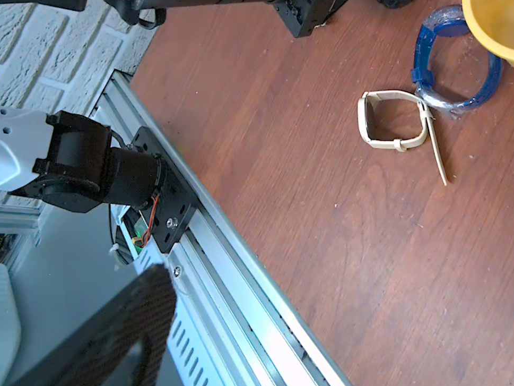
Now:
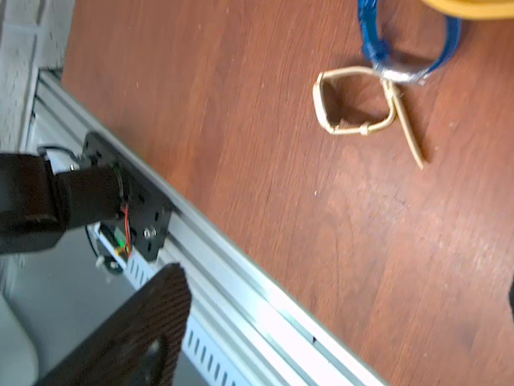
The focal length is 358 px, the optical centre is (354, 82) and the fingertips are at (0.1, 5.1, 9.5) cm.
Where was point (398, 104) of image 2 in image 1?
[430, 126]
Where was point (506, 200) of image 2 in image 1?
[513, 232]
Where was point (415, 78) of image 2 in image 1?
[449, 108]
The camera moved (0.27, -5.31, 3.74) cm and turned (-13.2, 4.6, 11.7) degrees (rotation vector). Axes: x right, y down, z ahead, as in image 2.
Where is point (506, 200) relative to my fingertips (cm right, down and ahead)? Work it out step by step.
Same point in image 1: (513, 232)
Lens distortion: small
Without the rotation = (513, 232) rotated by (13.2, -4.6, -11.7) degrees = (489, 111)
Disparity in y = 111 - 200 = -89 px
Pixels from centre = 111 - 82 = 29 px
Depth = (focal length * move down - pixels from centre * move ahead) / disparity = (358 * (-5.31) - 29 * 3.74) / (-89) = (-1900.98 - 108.46) / (-89) = -2009.44 / (-89) = 22.6 cm
Right of the camera ≈ 9.7 cm
Down from the camera ≈ 7.0 cm
Offset = (right, down, depth) - fingertips = (9.7, 7.0, 22.6) - (0.1, 5.1, 9.5) = (9.6, 1.9, 13.1) cm
Between the fingers? no
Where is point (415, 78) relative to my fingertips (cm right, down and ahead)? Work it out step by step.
Same point in image 1: (449, 108)
Lens distortion: small
Without the rotation = (449, 108) rotated by (13.2, -4.6, -11.7) degrees = (415, 9)
Disparity in y = 9 - 78 = -69 px
Pixels from centre = 9 - 82 = -73 px
Depth = (focal length * move down - pixels from centre * move ahead) / disparity = (358 * (-5.31) - (-73) * 3.74) / (-69) = (-1900.98 - (-273.02)) / (-69) = -1627.96 / (-69) = 23.6 cm
Right of the camera = (x - centre x) * depth / focal length = (415 - 354) * 23.6 / 358 = 4.0 cm
Down from the camera = (y - centre y) * depth / focal length = (78 - 82) * 23.6 / 358 = -0.3 cm
Offset = (right, down, depth) - fingertips = (4.0, -0.3, 23.6) - (0.1, 5.1, 9.5) = (3.9, -5.4, 14.1) cm
Between the fingers? no
